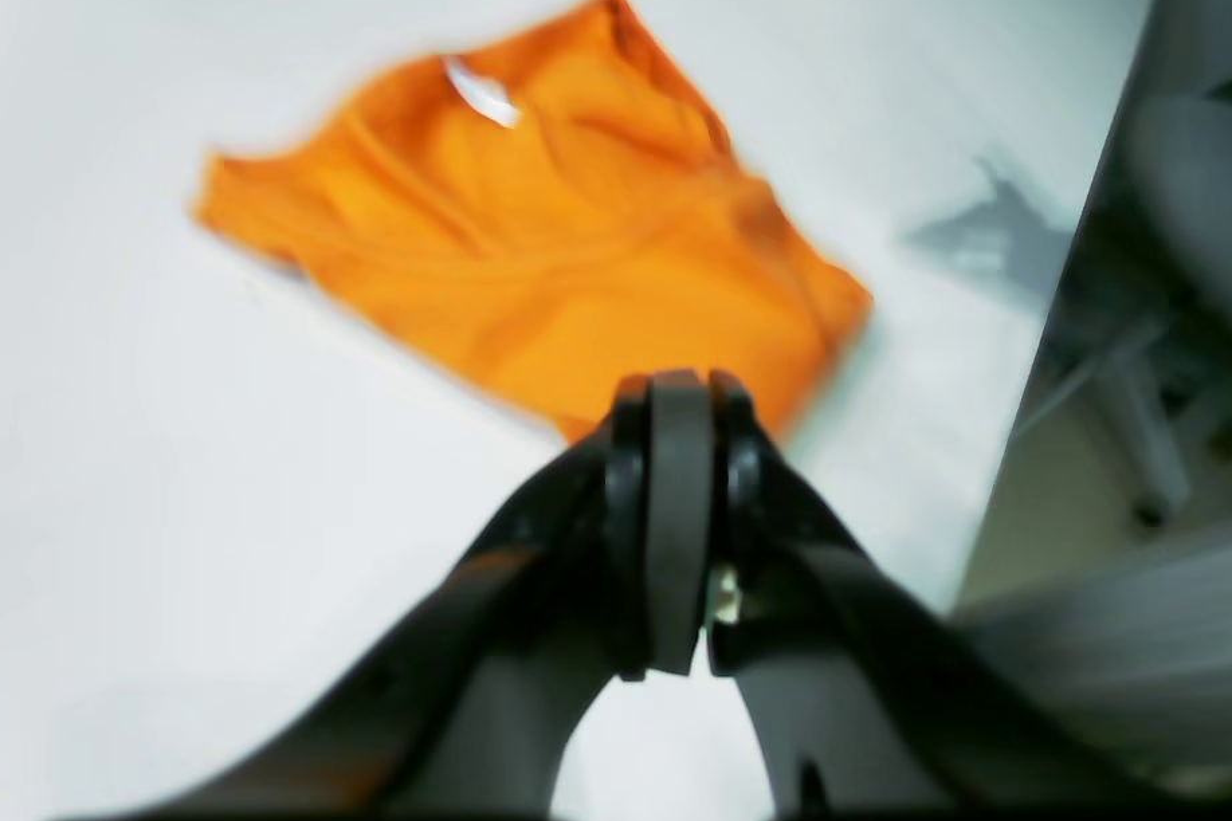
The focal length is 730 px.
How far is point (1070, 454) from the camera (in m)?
1.38
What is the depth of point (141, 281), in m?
0.28
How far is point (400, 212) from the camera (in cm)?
31.8
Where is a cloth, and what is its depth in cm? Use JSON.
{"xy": [537, 219], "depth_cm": 33.6}
